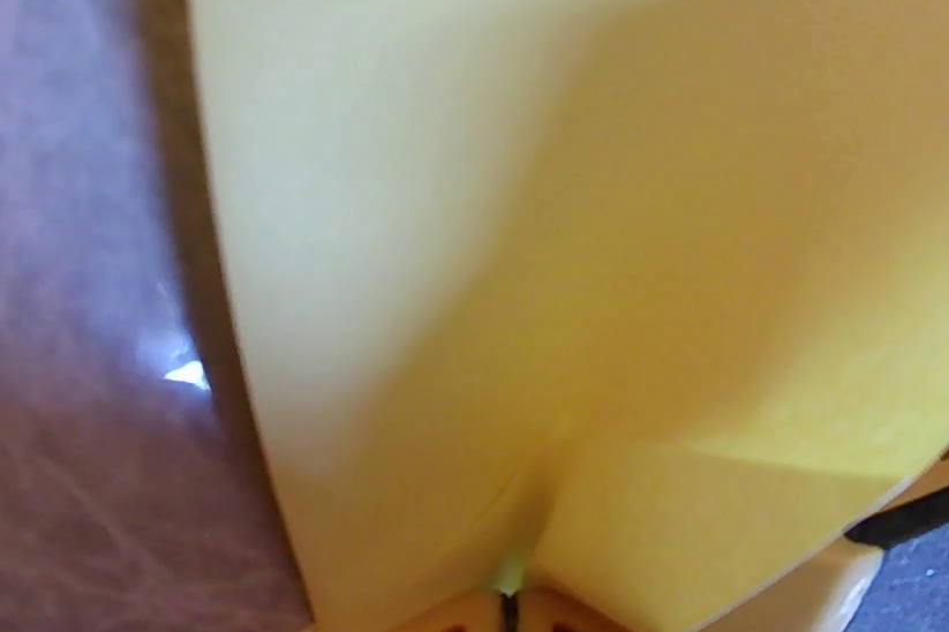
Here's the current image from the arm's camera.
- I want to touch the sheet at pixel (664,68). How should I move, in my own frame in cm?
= right: 2.1, up: 6.5, forward: 0.3
